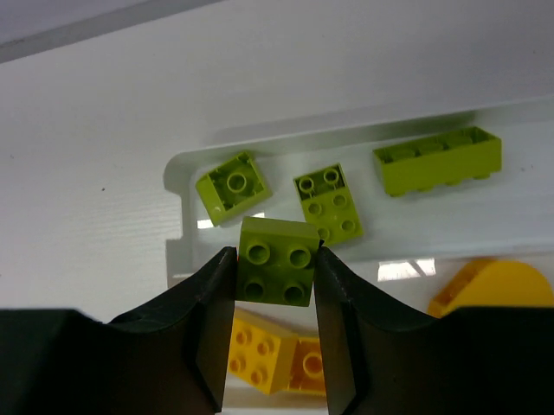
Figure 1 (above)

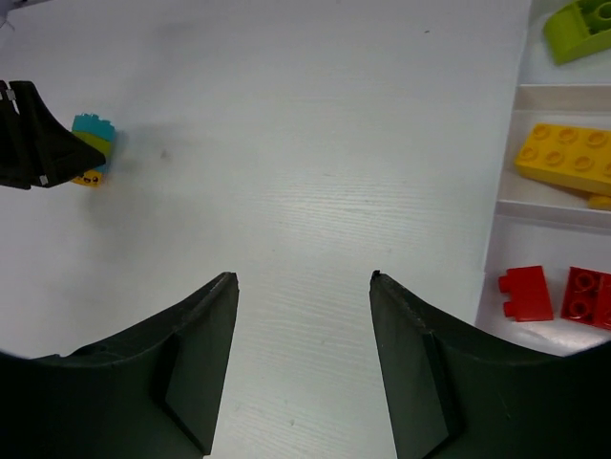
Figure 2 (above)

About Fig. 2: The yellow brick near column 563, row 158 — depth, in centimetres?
About 22.5 cm.
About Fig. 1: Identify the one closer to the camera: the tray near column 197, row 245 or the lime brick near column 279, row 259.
The lime brick.
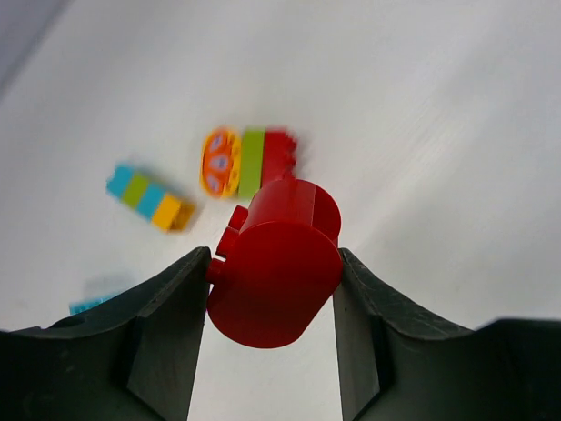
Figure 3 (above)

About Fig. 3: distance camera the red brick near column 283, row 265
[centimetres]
About 11.7 cm.
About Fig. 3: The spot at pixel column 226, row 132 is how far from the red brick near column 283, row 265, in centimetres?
About 22.2 cm.
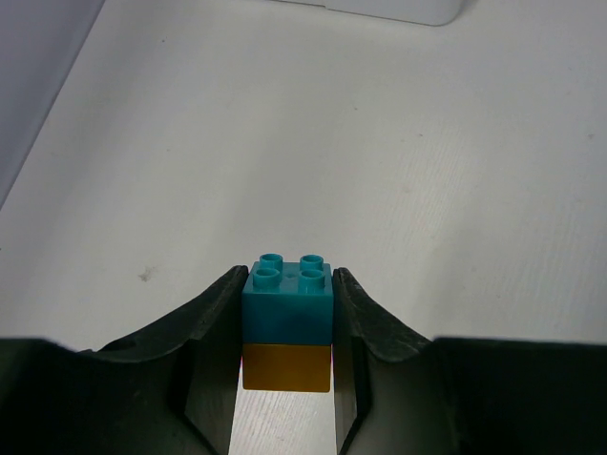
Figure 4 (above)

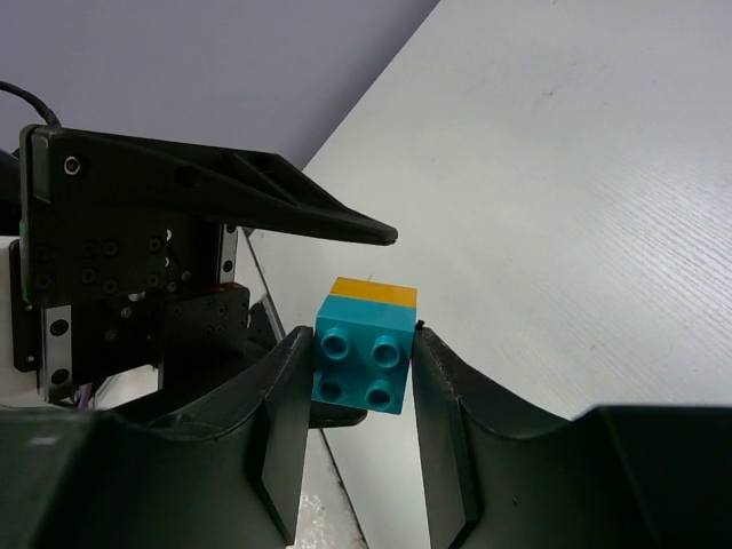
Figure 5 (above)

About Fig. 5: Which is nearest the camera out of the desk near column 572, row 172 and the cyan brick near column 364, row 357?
The cyan brick.
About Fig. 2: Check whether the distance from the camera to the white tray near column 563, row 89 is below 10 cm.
Nope.
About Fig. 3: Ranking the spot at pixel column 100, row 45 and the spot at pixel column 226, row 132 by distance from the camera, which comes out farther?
The spot at pixel column 100, row 45.
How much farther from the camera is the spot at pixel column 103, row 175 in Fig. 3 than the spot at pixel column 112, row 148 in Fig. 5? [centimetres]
23.3 cm.
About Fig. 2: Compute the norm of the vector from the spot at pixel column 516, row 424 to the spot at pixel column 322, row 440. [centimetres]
About 26.9 cm.
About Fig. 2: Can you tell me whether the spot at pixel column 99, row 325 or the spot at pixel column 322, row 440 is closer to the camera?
The spot at pixel column 322, row 440.
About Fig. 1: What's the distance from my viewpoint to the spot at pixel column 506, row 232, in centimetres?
About 20.4 cm.
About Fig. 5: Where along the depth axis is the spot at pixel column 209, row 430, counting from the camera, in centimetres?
About 6.5 cm.
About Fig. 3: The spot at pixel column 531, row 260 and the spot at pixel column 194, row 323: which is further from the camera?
The spot at pixel column 531, row 260.
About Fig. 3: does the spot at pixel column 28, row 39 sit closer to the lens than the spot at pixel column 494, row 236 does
Nope.
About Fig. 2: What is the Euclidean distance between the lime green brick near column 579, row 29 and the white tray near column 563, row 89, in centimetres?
About 4.6 cm.
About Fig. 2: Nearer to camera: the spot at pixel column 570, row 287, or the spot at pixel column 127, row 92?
The spot at pixel column 570, row 287.
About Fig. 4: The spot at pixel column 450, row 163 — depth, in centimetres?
About 32.2 cm.
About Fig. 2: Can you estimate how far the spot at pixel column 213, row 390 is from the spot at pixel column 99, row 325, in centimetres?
About 36.1 cm.
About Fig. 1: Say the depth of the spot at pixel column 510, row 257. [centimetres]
About 20.1 cm.
